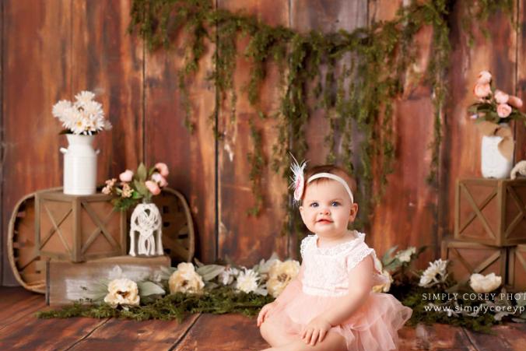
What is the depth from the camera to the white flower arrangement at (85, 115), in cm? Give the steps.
Edge pixels: (61, 133), (105, 114)
Physical span across the view ≈ 18.1 cm
Apparent span = √((105 - 61)² + (133 - 114)²) = 48 px
Focal length ≈ 730 px
Distance = focal length · physical span / apparent span = 730 · 18.1 / 48 = 275.3 cm
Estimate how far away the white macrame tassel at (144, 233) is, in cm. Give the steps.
Edge pixels: (146, 202), (146, 256)
Physical span across the view ≈ 20.8 cm
Apparent span = 256 - 202 = 54 px
Distance = focal length · physical span / apparent span = 730 · 20.8 / 54 = 281.2 cm
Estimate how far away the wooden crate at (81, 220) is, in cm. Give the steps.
Edge pixels: (35, 225), (127, 225)
Physical span across the view ≈ 34.7 cm
Apparent span = 127 - 35 = 92 px
Distance = focal length · physical span / apparent span = 730 · 34.7 / 92 = 275.3 cm
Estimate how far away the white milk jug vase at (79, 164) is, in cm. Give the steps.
Edge pixels: (79, 134), (79, 195)
Physical span across the view ≈ 23.1 cm
Apparent span = 195 - 134 = 61 px
Distance = focal length · physical span / apparent span = 730 · 23.1 / 61 = 276.4 cm
